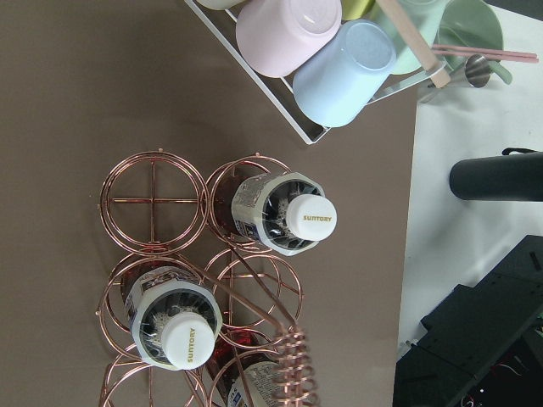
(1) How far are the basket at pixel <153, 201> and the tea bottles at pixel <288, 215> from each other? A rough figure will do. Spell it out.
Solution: twenty-two centimetres
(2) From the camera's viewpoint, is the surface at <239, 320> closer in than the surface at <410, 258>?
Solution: yep
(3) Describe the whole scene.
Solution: A copper-coloured wire holder made of rings stands on a brown surface with bottles in it, some with white caps. Above it is a white rack with pastel cups and some utensils. To the right are a white surface, a dark cylindrical object and some black equipment.
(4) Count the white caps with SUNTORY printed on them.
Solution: There are two white caps with SUNTORY printed on them.
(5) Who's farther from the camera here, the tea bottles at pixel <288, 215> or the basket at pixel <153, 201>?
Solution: the basket
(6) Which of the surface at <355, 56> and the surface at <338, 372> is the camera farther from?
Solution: the surface at <338, 372>
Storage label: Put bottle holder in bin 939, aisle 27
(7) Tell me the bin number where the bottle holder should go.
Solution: Bin 939
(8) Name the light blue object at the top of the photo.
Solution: A light blue cup
